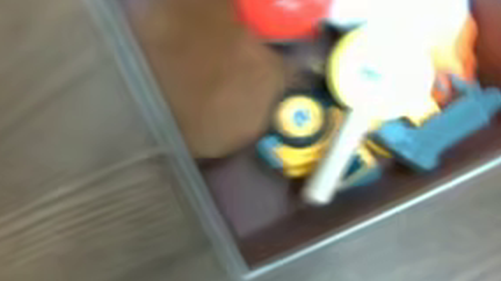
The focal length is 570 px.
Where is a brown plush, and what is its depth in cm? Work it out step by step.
Location: (218, 69)
Edges: (161, 84), (256, 40)
Span in pixels = √((256 − 161)² + (84 − 40)²) = 105 px
Real span ≈ 5.7 cm
Distance = focal length × real span ÷ span in pixels = 570 × 5.7 ÷ 105 = 30.9 cm
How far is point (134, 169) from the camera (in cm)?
39.1
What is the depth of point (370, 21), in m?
0.306
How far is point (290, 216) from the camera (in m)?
0.376
